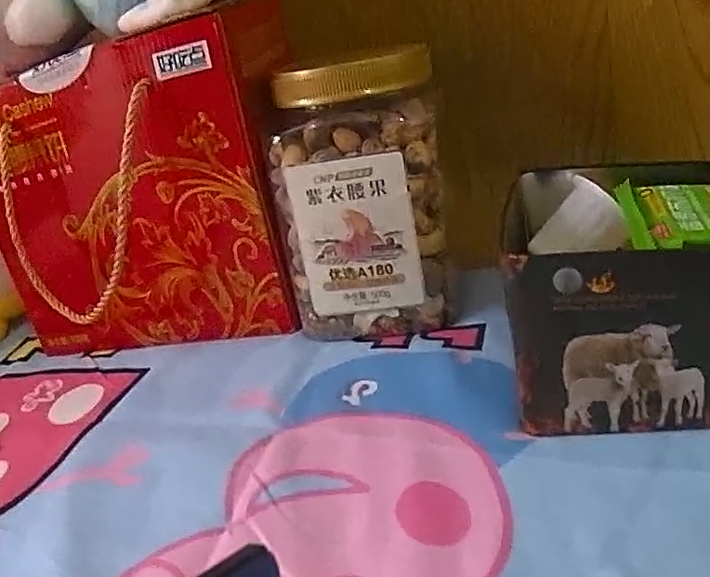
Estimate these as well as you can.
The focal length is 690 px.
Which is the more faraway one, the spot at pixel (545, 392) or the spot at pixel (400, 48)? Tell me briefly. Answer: I think the spot at pixel (400, 48).
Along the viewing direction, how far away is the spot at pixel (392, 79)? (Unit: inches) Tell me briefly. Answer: That's 14 inches.
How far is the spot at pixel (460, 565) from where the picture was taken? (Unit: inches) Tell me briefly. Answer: Roughly 9 inches from the viewpoint.
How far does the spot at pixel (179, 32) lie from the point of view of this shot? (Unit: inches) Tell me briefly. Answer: 14 inches, roughly.
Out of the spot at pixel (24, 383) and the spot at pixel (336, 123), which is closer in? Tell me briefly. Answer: the spot at pixel (336, 123)
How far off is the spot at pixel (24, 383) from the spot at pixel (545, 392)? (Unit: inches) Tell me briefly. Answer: They're about 14 inches apart.
